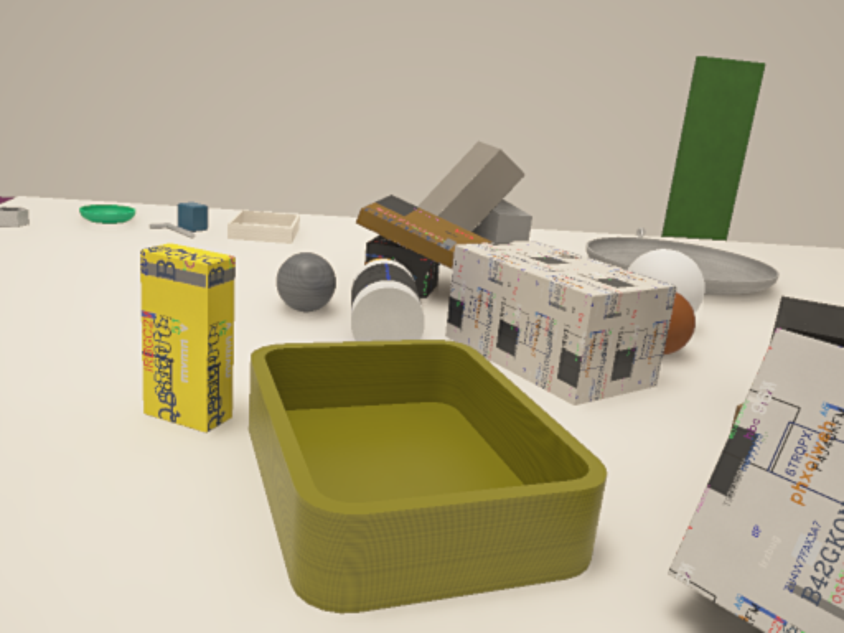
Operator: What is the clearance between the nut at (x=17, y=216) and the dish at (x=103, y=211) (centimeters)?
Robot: 4.5
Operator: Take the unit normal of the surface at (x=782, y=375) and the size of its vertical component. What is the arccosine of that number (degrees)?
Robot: 64
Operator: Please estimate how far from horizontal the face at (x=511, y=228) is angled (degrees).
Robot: 90
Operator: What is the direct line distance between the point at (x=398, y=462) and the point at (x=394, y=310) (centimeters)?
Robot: 13.0
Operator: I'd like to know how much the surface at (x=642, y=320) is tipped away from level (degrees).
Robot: 90
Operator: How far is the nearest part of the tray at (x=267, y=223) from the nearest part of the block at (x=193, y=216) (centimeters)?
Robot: 2.4
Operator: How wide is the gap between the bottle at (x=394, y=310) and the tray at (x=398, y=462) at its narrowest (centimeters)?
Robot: 5.9
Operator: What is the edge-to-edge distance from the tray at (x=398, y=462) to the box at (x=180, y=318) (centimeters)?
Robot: 0.9
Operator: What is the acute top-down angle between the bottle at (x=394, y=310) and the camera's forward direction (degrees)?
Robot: 7
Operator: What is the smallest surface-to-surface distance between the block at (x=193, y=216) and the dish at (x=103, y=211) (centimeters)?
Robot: 4.4
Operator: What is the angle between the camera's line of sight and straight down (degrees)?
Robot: 73
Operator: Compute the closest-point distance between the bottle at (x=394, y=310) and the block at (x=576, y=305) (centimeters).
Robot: 1.9
